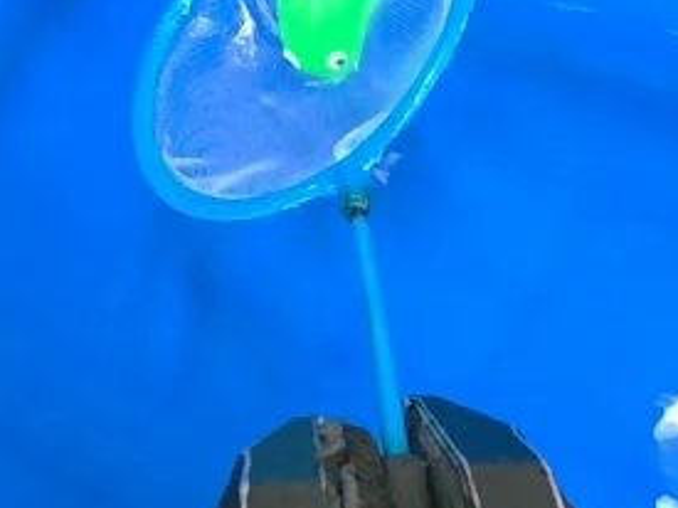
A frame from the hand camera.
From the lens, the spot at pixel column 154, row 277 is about 23 cm away.
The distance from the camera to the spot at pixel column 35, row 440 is 21 cm.
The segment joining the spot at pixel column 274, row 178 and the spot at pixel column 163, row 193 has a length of 2 cm.
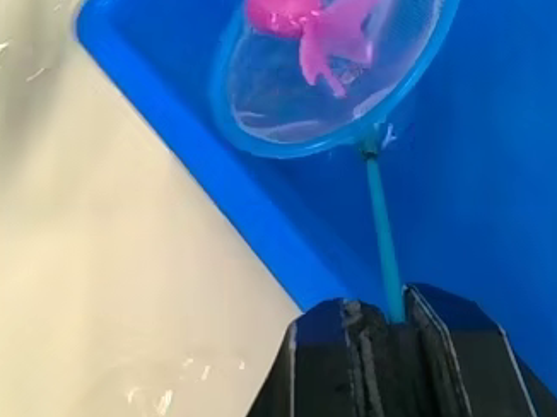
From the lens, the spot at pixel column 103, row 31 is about 22 cm away.
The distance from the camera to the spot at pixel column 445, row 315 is 7 cm.
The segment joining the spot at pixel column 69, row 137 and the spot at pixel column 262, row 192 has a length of 20 cm.
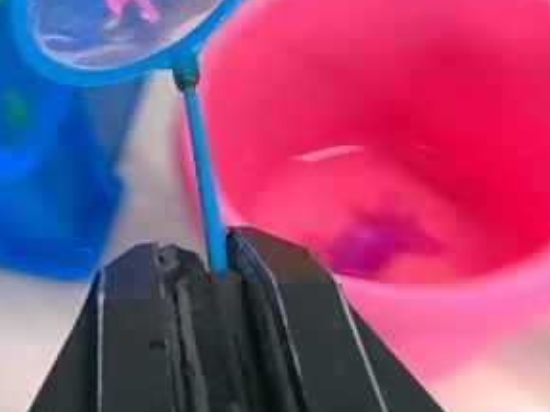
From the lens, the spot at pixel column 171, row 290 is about 7 cm away.
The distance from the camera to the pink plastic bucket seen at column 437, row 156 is 27 cm.
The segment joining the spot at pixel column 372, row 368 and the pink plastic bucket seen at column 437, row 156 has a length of 21 cm.
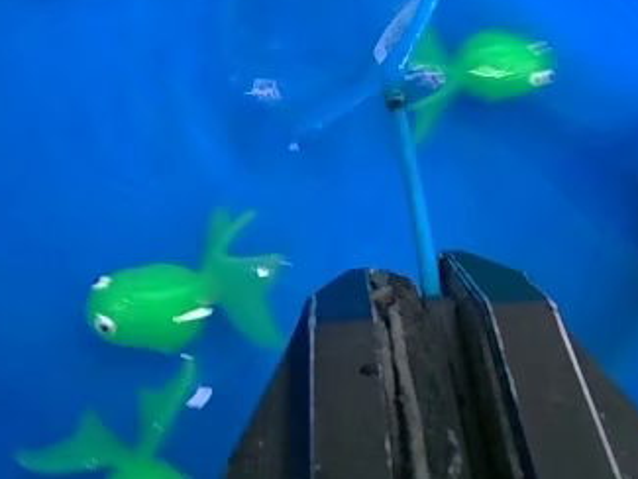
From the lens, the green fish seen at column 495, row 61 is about 18 cm away.
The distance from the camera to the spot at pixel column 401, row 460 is 6 cm.
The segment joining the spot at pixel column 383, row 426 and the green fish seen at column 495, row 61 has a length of 14 cm.
